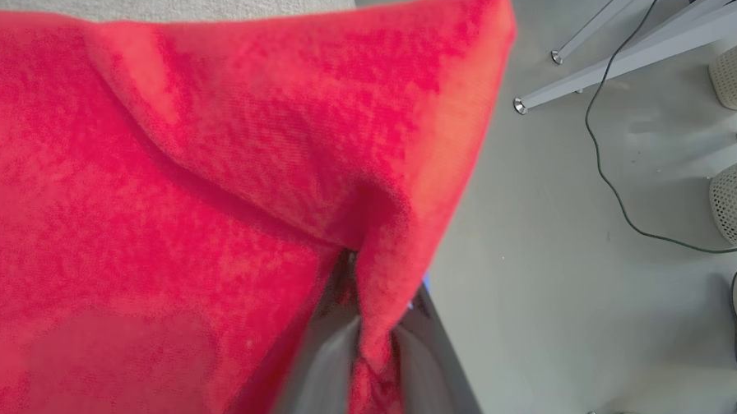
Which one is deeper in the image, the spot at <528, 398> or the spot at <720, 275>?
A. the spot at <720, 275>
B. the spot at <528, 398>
A. the spot at <720, 275>
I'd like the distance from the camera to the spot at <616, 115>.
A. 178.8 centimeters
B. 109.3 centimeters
B. 109.3 centimeters
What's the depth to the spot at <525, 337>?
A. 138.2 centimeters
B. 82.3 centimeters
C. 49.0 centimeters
B. 82.3 centimeters
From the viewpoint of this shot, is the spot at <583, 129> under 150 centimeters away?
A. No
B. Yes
B. Yes
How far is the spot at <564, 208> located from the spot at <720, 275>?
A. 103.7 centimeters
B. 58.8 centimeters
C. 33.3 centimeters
B. 58.8 centimeters
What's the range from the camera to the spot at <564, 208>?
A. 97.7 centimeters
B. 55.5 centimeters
A. 97.7 centimeters
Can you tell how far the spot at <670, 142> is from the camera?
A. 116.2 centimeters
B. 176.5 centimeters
A. 116.2 centimeters
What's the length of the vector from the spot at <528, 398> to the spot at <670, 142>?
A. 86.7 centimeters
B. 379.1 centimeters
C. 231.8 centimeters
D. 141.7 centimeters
A. 86.7 centimeters
